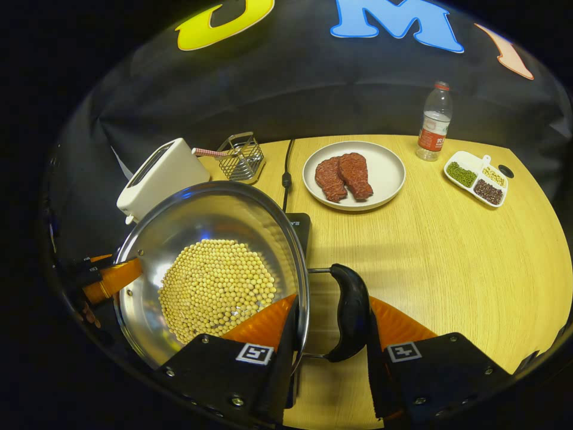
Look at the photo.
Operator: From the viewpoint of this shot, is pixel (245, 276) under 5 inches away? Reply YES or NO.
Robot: NO
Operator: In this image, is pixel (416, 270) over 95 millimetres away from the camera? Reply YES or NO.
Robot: YES
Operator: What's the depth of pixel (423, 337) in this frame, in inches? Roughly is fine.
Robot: 2
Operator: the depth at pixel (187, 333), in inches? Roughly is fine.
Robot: 7
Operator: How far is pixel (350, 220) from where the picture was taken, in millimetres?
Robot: 315
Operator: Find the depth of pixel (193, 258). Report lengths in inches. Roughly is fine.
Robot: 9
